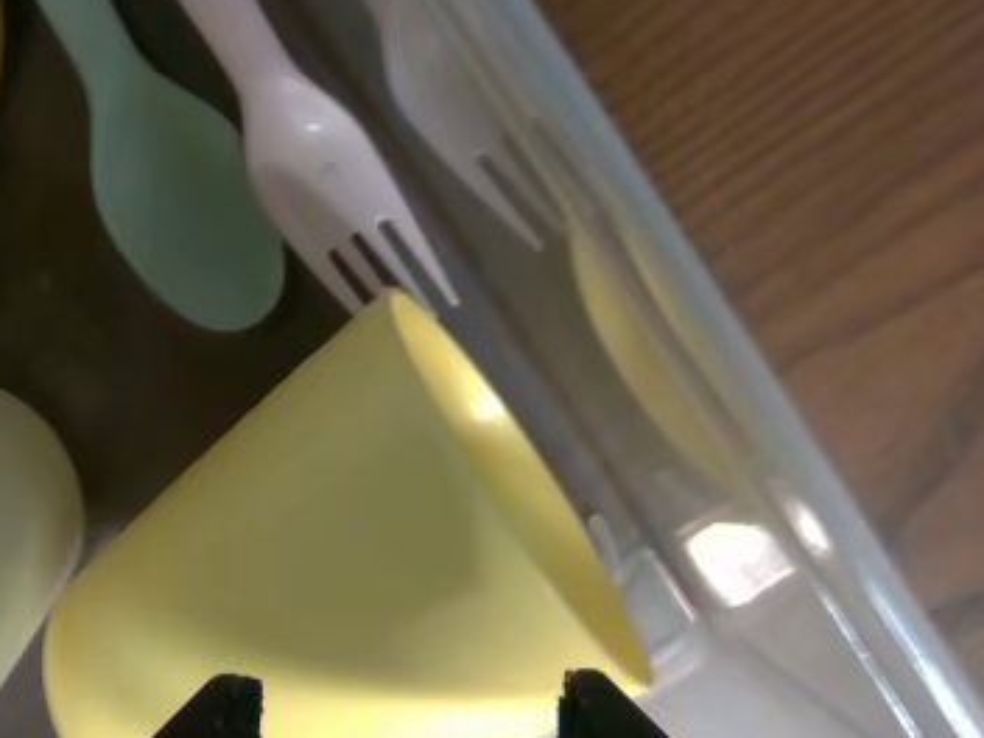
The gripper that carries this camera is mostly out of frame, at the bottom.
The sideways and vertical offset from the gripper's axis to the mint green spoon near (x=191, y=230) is thirty-nine millimetres to the left and twenty-two millimetres up.
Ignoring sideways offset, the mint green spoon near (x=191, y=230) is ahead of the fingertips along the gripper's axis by one hundred eleven millimetres.
